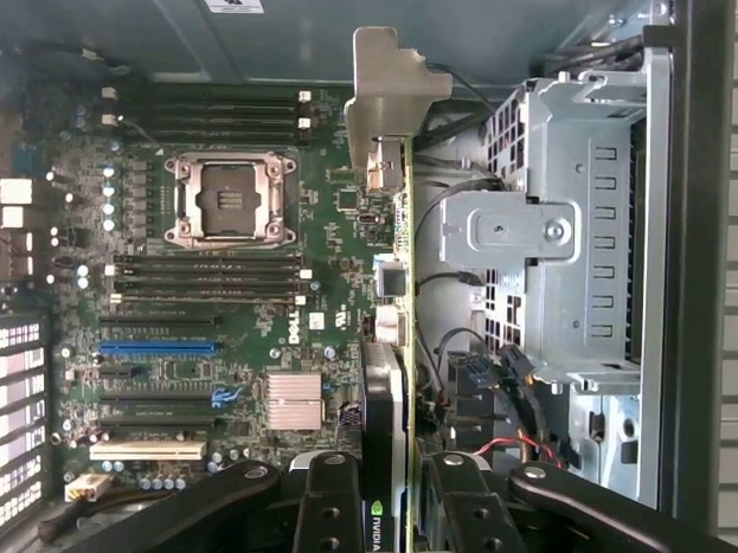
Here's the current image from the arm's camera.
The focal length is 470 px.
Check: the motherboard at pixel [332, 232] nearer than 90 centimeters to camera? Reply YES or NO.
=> YES.
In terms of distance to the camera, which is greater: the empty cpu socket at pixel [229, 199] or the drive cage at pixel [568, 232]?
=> The empty cpu socket.
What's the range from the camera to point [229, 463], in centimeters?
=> 36.5 centimeters.
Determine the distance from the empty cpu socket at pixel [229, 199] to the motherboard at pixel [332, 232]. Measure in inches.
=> 3.3 inches.
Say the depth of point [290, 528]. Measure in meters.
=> 0.095 meters.
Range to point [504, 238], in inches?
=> 11.7 inches.
